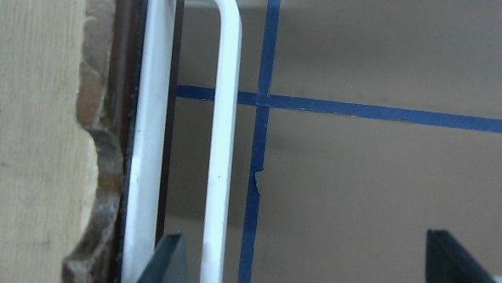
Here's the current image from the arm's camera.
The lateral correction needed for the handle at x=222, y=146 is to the left.
